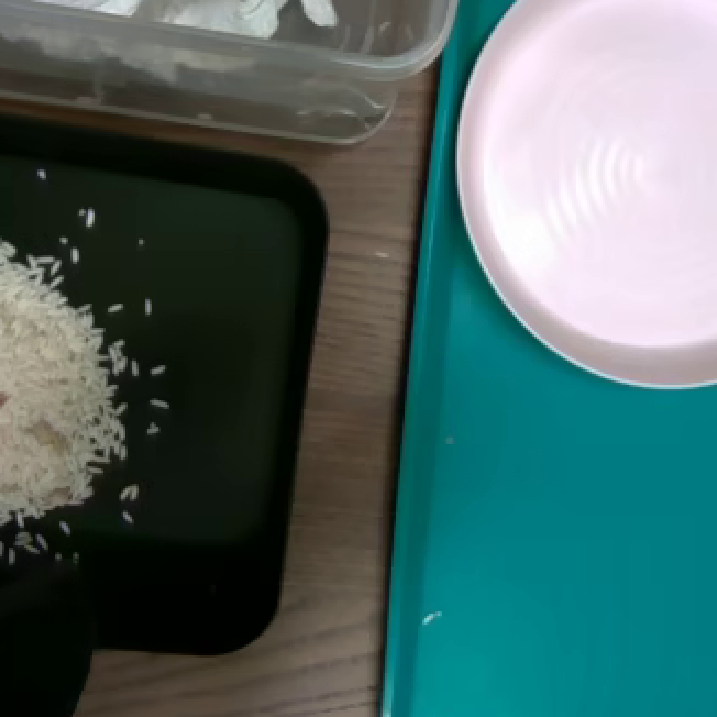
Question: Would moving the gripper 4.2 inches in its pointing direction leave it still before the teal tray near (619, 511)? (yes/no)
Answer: Yes.

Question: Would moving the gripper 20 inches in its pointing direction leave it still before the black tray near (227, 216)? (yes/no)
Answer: No.

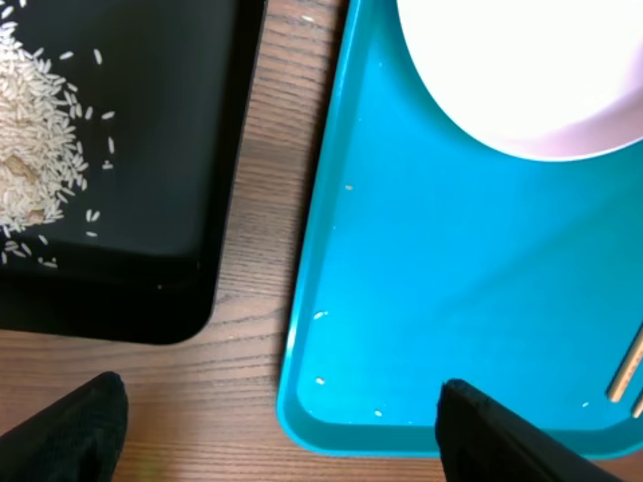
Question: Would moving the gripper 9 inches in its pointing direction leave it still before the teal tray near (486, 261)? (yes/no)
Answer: No.

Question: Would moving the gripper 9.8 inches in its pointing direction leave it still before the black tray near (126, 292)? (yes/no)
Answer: No.

